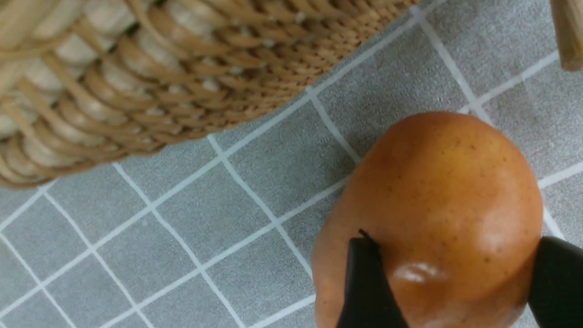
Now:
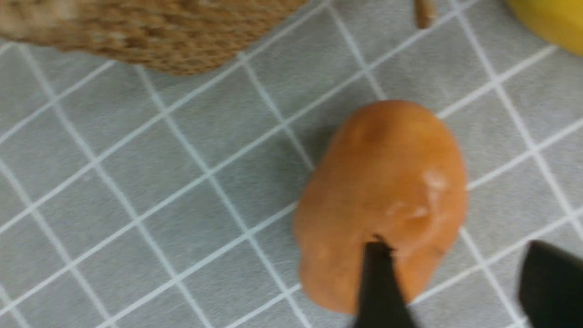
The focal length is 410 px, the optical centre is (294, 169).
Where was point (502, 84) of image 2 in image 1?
out of view
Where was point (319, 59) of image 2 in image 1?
[411, 92]
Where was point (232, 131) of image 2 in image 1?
[301, 177]
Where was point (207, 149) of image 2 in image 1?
[273, 197]
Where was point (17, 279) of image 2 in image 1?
[86, 316]
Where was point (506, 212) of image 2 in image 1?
out of view
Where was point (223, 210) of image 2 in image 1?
[293, 263]
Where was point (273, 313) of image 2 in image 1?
out of view
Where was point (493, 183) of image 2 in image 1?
out of view
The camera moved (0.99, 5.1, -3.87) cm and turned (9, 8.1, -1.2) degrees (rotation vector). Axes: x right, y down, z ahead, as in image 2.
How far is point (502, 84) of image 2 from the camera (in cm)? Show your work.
Same point in image 1: out of view, so can't triangulate
Estimated depth ≈ 19.6 cm
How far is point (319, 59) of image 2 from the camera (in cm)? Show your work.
Same point in image 1: (411, 92)
Lens distortion: small
With the camera's turn undone = (411, 92) rotated by (-9, -8.1, 1.2) degrees = (350, 160)
Shift in y = 160 - 59 = 101 px
Pixels from centre = 160 - 169 = -9 px
Depth = (focal length · move down - pixels from centre · move ahead) / shift = (410 · 5.1 - (-9) · (-3.87)) / 101 = (2091 - 34.83) / 101 = 2056.17 / 101 = 20.4 cm
